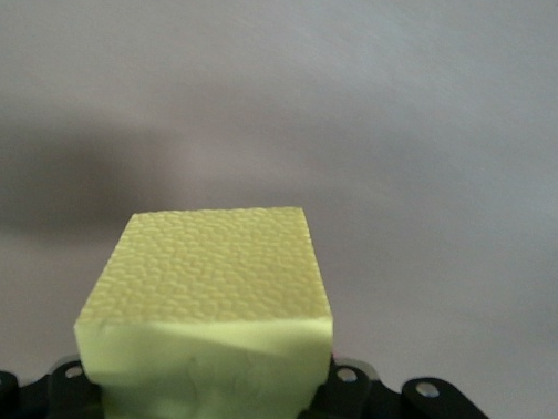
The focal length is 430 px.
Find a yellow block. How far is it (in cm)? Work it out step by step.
Pixel: (204, 328)
Edge pixels: (75, 333), (331, 324)
Size in the image = √((331 − 75)² + (333 − 324)²) = 256 px
Real size ≈ 5.9 cm
Distance = focal length × real size ÷ size in the image = 430 × 5.9 ÷ 256 = 9.9 cm
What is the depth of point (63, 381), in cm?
10.9
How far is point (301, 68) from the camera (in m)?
0.229
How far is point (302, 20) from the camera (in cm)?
21.9
